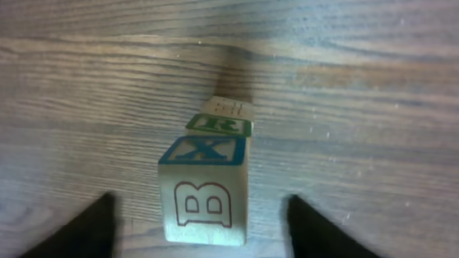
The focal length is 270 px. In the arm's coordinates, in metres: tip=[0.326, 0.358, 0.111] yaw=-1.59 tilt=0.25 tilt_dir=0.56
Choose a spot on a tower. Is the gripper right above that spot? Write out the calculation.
Tower: pixel (203, 200)
Spot straight below the gripper: (207, 206)
Error right in the picture ≈ 0.000 m
Error up in the picture ≈ 0.006 m
Picture right, in the arm's axes = (cos(yaw), sin(yaw)) = (cos(-1.59), sin(-1.59)) = (-0.019, -1.000)
Picture up, in the arm's axes = (-sin(yaw), cos(yaw)) = (1.000, -0.019)
Move = error right × picture right + error up × picture up = 0.000 × (-0.019, -1.000) + 0.006 × (1.000, -0.019) = (0.006, 0.000) m
New position = tip + move = (0.326, 0.358) + (0.006, 0.000) = (0.332, 0.358) m
Distance to move = √(0.006² + 0.000²) = 0.006 m
Lined up (within 0.02 m)? 0.006 < 0.02, so yes
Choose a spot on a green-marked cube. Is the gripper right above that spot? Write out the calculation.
Green-marked cube: pixel (221, 123)
Spot straight below the gripper: (207, 206)
Error right in the picture ≈ 0.001 m
Error up in the picture ≈ 0.019 m
Picture right, in the arm's axes = (cos(yaw), sin(yaw)) = (cos(-1.59), sin(-1.59)) = (-0.019, -1.000)
Picture up, in the arm's axes = (-sin(yaw), cos(yaw)) = (1.000, -0.019)
Move = error right × picture right + error up × picture up = 0.001 × (-0.019, -1.000) + 0.019 × (1.000, -0.019) = (0.019, -0.001) m
New position = tip + move = (0.326, 0.358) + (0.019, -0.001) = (0.345, 0.357) m
Distance to move = √(0.019² + (-0.001)²) = 0.019 m
Lined up (within 0.02 m)? 0.019 < 0.02, so yes
